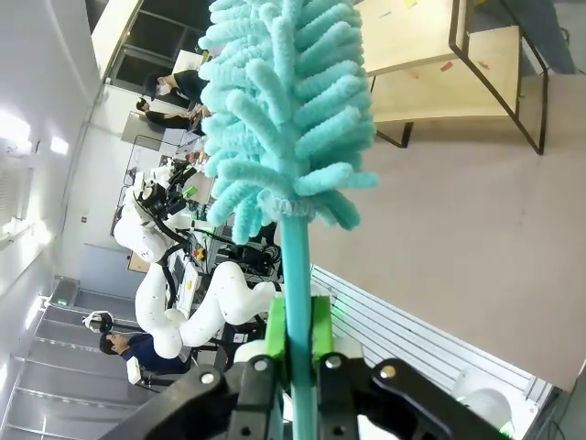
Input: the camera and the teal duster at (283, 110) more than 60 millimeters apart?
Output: yep
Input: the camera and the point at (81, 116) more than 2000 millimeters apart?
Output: yep
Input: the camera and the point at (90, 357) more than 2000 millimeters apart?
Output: yep
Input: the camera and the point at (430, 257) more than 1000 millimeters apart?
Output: nope
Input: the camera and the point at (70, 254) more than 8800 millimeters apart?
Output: nope
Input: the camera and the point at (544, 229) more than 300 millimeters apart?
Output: yep
